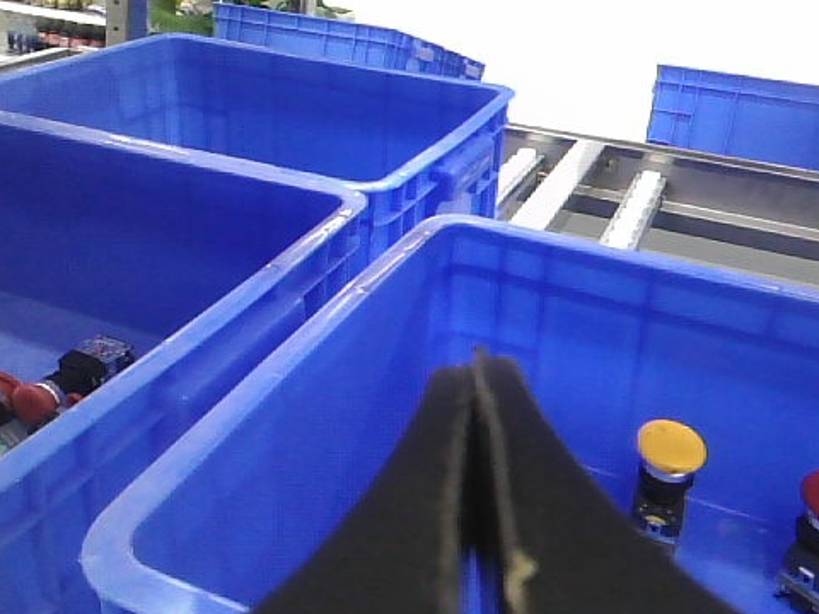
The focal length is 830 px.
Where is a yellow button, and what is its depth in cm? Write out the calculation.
Position in the image: (669, 446)
Opposite edges: (638, 446), (705, 446)
Apparent size = 705 − 638 = 67 px
True size ≈ 3.5 cm
Distance = focal length × true size / apparent size = 830 × 3.5 / 67 = 43.4 cm
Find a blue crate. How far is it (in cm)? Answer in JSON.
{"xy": [775, 121], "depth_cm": 105.8}
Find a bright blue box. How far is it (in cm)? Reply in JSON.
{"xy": [267, 98], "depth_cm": 84.5}
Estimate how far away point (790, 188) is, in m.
0.924
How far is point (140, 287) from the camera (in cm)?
61.5
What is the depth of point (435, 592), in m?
0.065
